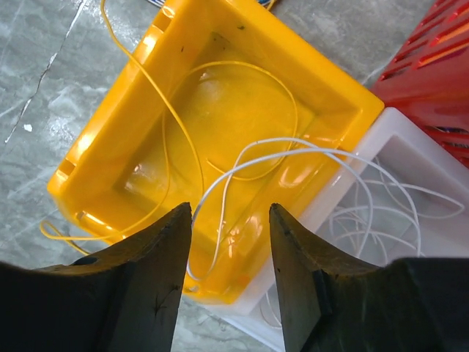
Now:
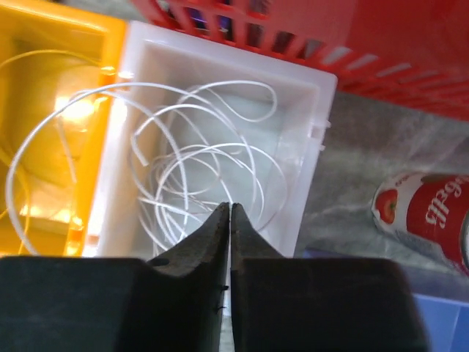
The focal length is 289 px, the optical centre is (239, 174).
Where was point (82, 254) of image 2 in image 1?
[238, 298]
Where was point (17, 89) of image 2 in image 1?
[195, 80]
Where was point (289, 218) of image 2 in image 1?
hidden
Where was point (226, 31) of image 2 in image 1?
out of view
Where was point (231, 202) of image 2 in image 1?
hidden
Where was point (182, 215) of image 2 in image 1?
hidden
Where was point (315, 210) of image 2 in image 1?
hidden
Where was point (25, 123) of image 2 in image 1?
[187, 116]
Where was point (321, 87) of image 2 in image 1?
out of view
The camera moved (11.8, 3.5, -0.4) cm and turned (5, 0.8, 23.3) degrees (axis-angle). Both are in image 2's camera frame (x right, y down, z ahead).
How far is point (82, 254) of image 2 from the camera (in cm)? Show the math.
Match in image 1: (238, 298)
Lens distortion: small
Without the rotation = (238, 298) rotated by (-5, -0.8, -23.3) degrees = (290, 319)
Disparity in x = 290 - 82 = 208 px
Pixels from centre = 290 - 239 = 51 px
Depth = (focal length × move right - pixels from centre × move ahead) / disparity = (289 × 11.8 - 51 × (-0.4)) / 208 = (3410.2 - (-20.4)) / 208 = 3430.6 / 208 = 16.5 cm
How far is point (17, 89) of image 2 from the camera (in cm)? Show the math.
Match in image 1: (195, 80)
Lens distortion: small
Without the rotation = (195, 80) rotated by (-5, -0.8, -23.3) degrees = (164, 131)
Disparity in x = 164 - 17 = 147 px
Pixels from centre = 164 - 239 = -75 px
Depth = (focal length × move right - pixels from centre × move ahead) / disparity = (289 × 11.8 - (-75) × (-0.4)) / 147 = (3410.2 - 30) / 147 = 3380.2 / 147 = 23.0 cm
